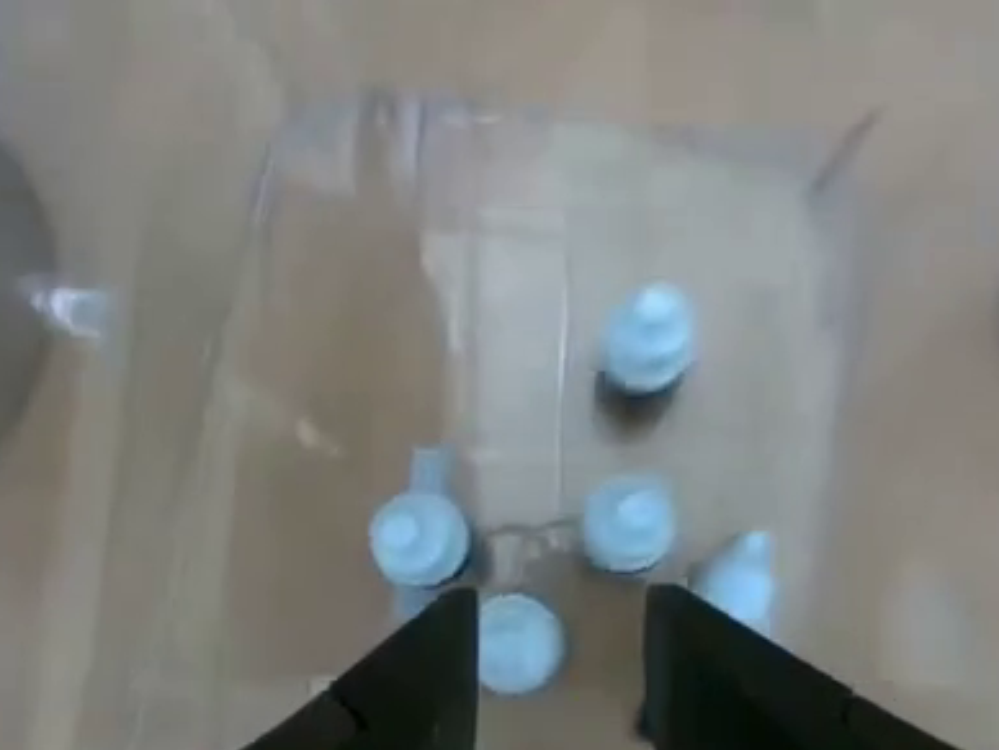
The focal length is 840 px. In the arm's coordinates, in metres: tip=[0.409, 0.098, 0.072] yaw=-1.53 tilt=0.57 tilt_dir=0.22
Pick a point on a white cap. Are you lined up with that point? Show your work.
White cap: at (513, 648)
Spot straight below the gripper: (574, 631)
Error right in the picture: about -0.010 m
Error up in the picture: about -0.004 m
Picture right, in the arm's axes = (cos(yaw), sin(yaw)) = (cos(-1.53), sin(-1.53)) = (0.041, -0.999)
Picture up, in the arm's axes = (-sin(yaw), cos(yaw)) = (0.999, 0.041)
Move = error right * picture right + error up * picture up = -0.010 * (0.041, -0.999) + (-0.004) * (0.999, 0.041) = (-0.004, 0.010) m
Target = tip + move = (0.409, 0.098) + (-0.004, 0.010) = (0.405, 0.108) m
Distance to move = sqrt((-0.004)^2 + 0.010^2) = 0.011 m
Lined up (within 0.02 m)? 0.011 < 0.02, so yes
